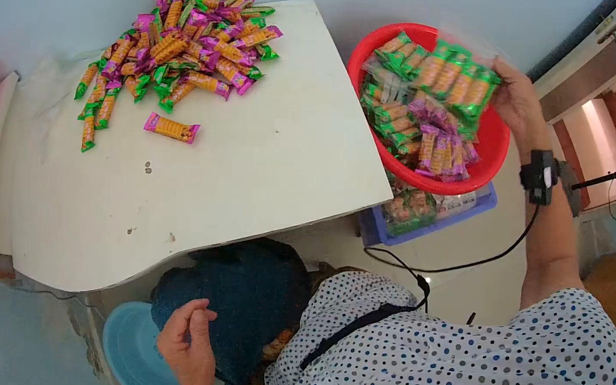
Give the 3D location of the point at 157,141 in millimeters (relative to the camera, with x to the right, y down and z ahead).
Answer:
(-227, -74, 352)

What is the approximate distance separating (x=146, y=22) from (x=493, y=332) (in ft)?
1.935

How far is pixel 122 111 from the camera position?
0.356m

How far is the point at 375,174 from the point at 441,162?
165 mm

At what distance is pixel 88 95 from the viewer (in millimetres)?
349

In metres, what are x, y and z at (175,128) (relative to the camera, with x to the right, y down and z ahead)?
(-0.191, -0.090, 0.342)

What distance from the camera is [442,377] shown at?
15.8cm

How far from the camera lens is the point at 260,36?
368 mm

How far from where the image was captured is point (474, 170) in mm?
452

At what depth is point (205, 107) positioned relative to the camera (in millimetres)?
372

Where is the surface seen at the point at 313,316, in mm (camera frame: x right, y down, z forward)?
(9, 201, 401)

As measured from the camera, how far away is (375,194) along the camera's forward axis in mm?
359

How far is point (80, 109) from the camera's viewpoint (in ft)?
1.134

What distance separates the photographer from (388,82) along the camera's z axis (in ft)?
1.574
